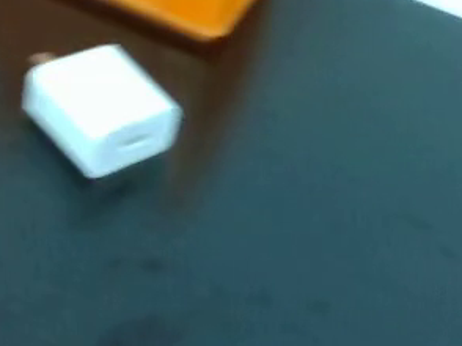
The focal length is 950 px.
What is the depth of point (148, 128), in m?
0.440
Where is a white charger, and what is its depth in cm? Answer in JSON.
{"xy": [106, 114], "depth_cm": 42.8}
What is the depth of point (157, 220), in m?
0.424
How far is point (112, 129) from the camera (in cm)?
42.2
